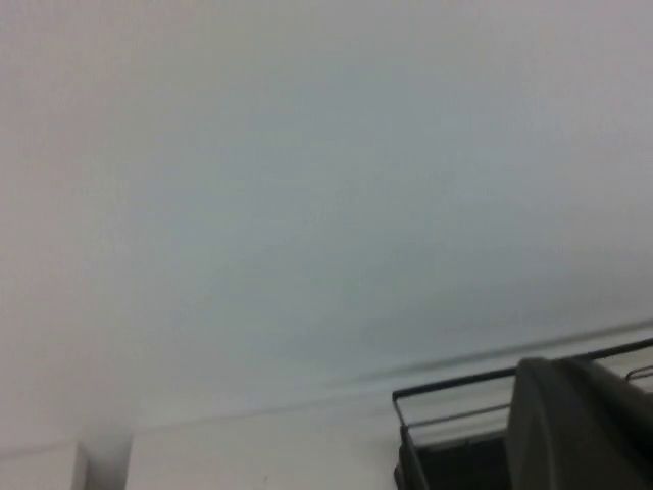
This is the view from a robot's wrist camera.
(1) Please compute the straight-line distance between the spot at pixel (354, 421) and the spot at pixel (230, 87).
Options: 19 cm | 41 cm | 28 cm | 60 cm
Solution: 41 cm
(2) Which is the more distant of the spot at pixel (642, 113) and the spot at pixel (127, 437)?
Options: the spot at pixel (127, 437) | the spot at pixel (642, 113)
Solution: the spot at pixel (127, 437)
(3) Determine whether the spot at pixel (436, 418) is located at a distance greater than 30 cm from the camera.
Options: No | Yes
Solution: Yes
